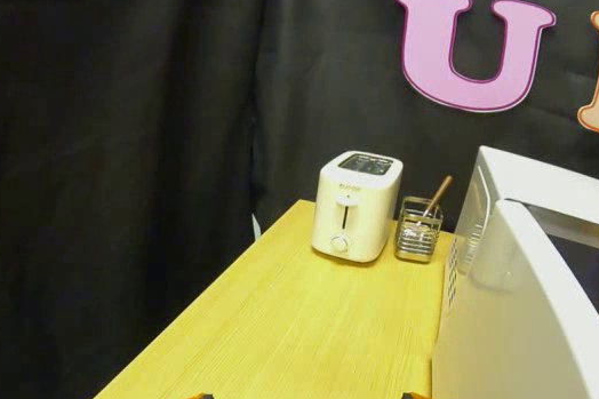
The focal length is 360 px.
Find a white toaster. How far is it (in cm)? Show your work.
Pixel: (360, 176)
Endpoints: (316, 199), (392, 212)
Apparent size = sqrt((392 - 316)**2 + (212 - 199)**2) = 77 px
True size ~ 13.4 cm
Depth = focal length * true size / apparent size = 360 * 13.4 / 77 = 62.6 cm
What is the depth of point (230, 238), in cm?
89.8
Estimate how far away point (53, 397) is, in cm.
44.8
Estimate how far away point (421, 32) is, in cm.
63.7
